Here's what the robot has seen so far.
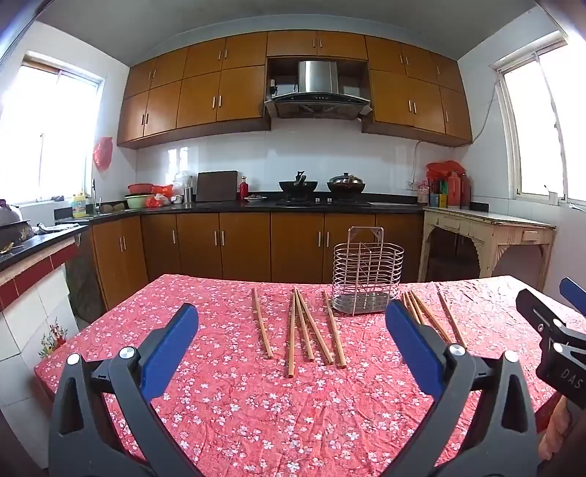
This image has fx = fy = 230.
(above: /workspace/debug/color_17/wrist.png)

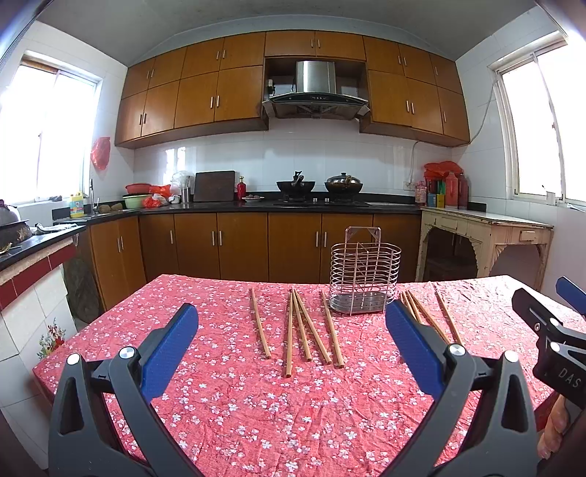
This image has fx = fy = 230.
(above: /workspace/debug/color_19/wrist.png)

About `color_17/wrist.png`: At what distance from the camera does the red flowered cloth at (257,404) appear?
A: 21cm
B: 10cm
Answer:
A
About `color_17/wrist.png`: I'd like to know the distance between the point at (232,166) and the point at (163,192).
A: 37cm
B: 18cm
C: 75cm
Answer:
C
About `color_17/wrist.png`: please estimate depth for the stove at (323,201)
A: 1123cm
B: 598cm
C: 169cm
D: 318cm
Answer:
C
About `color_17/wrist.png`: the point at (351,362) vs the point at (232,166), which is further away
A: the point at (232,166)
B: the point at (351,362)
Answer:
A
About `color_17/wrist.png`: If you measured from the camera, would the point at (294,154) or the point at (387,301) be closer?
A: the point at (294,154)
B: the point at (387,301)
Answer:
B
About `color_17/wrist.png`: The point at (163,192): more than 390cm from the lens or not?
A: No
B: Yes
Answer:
A
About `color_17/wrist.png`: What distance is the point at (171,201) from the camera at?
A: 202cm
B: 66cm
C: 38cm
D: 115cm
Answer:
A
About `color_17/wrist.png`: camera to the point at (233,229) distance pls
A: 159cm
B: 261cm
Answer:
A
